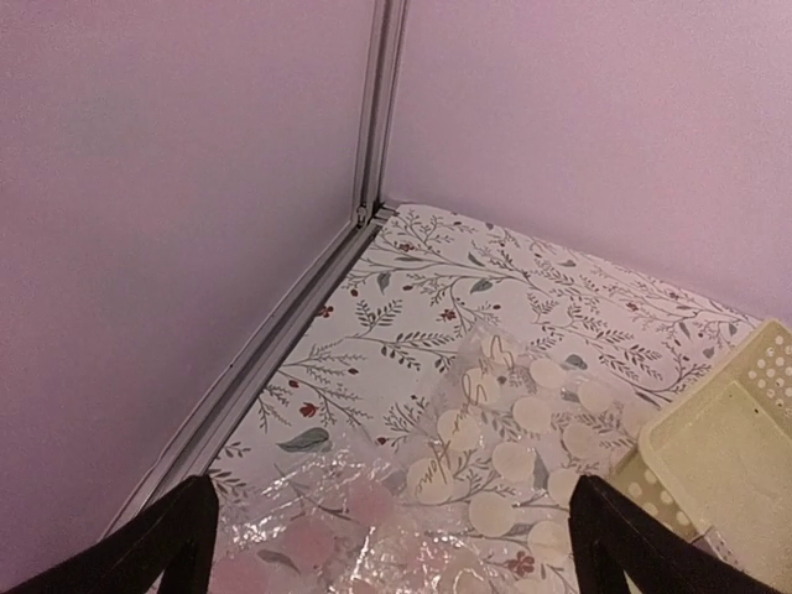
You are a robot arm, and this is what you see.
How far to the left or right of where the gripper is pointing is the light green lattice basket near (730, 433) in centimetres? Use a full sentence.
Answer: The lateral shift required before the jaws line up with the light green lattice basket near (730, 433) is 30.3 cm right.
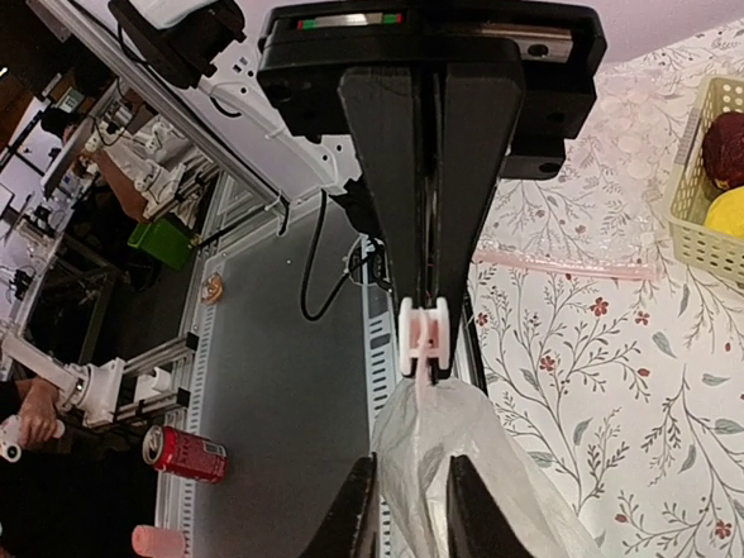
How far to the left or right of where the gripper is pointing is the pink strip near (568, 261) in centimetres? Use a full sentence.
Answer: The lateral shift required before the jaws line up with the pink strip near (568, 261) is 17.6 cm right.
